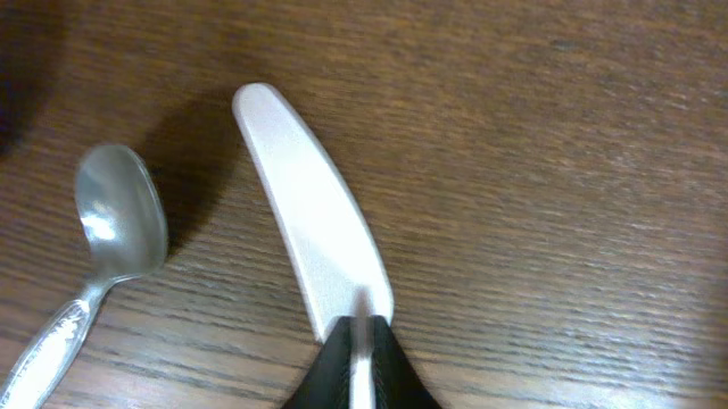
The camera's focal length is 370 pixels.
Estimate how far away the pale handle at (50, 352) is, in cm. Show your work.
Real size ~ 1.2 cm
Endpoints: (33, 341), (69, 365)
Apparent size = sqrt((69 - 33)**2 + (365 - 341)**2) = 43 px
Depth = focal length * real size / apparent size = 370 * 1.2 / 43 = 10.3 cm
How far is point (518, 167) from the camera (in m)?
0.10
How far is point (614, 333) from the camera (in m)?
0.10
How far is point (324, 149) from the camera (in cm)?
10.0
